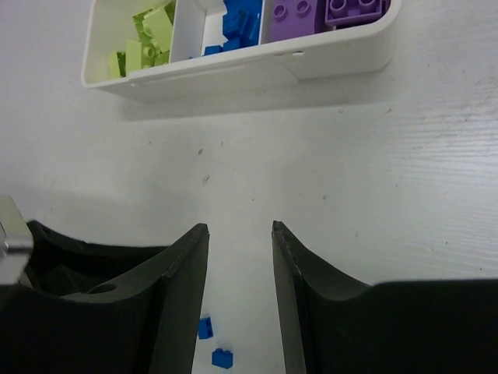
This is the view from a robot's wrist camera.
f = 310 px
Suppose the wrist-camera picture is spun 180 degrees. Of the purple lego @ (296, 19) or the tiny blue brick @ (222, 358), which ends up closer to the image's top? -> the tiny blue brick
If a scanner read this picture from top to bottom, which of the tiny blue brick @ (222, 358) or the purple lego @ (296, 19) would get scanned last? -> the tiny blue brick
